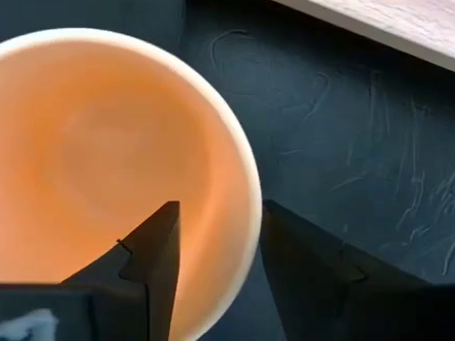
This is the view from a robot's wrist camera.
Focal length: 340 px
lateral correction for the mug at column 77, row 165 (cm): 5.5 left
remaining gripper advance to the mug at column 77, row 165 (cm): 3.1
